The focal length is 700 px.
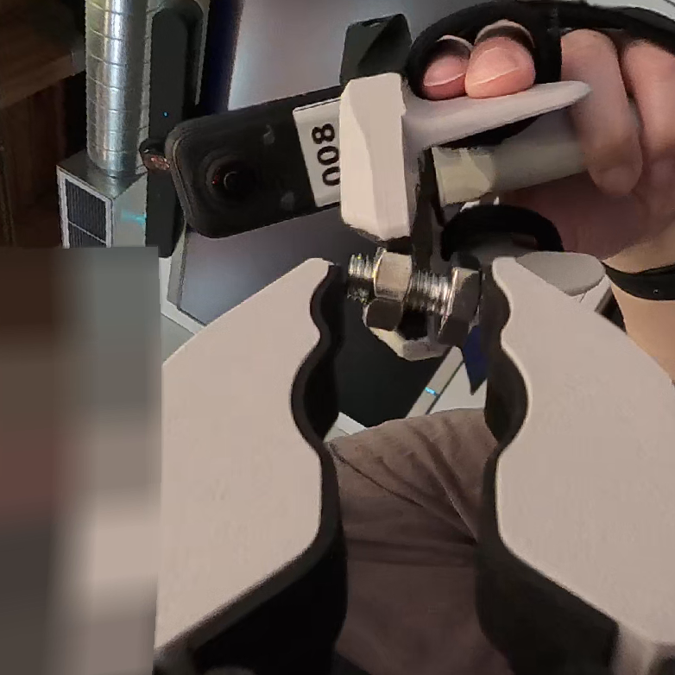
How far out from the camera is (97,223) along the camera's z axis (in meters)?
3.728

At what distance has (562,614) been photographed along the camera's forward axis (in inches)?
2.61

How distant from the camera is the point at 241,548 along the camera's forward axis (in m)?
0.076

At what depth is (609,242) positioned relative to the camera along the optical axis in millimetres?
242

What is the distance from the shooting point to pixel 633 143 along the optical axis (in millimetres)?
196

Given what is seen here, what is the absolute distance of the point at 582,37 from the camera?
196 mm

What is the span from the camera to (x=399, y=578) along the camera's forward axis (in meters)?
0.443
